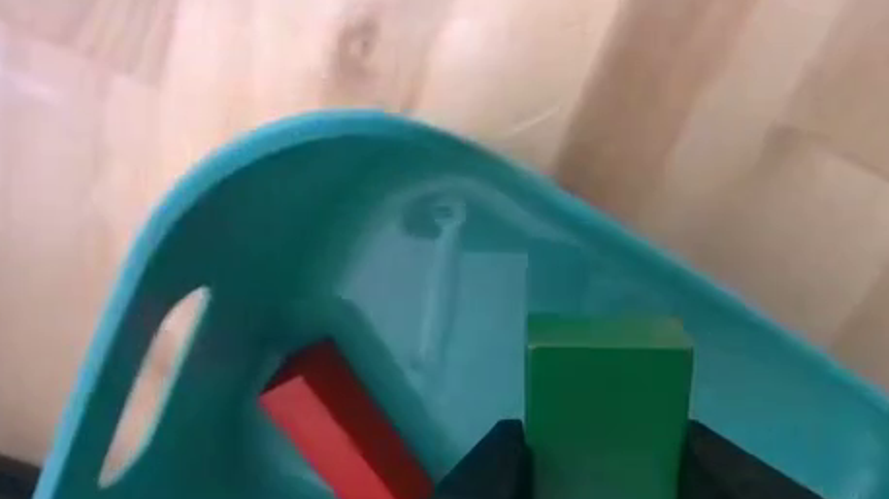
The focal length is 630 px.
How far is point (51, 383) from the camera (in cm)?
18.8
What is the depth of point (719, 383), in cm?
18.6
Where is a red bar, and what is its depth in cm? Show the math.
Position in the image: (338, 451)
Edge pixels: (311, 466), (380, 412)
Span in pixels = sqrt((380 - 311)^2 + (466 - 412)^2) = 88 px
Real span: about 2.4 cm
Depth = focal length * real span / span in pixels = 630 * 2.4 / 88 = 17.2 cm
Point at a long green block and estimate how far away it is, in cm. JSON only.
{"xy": [606, 455], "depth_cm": 9.1}
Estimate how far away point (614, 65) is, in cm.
15.0
